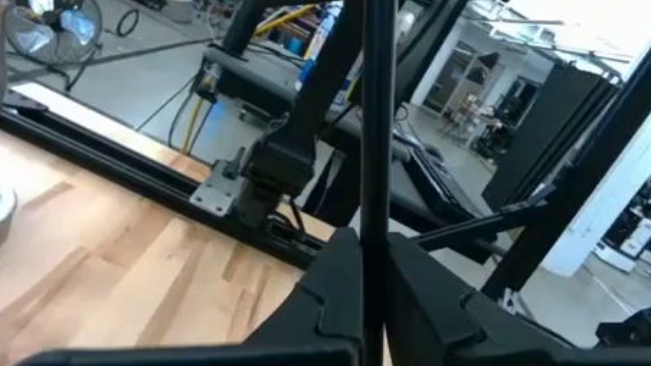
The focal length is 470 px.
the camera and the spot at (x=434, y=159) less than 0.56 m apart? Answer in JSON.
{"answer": false}

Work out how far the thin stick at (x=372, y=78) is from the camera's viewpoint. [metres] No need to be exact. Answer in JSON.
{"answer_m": 0.1}

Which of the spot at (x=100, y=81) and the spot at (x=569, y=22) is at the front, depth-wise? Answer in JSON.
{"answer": "spot at (x=100, y=81)"}

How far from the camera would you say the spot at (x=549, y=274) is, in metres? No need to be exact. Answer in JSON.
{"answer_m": 3.8}

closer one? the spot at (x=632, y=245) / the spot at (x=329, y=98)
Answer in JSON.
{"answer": "spot at (x=329, y=98)"}

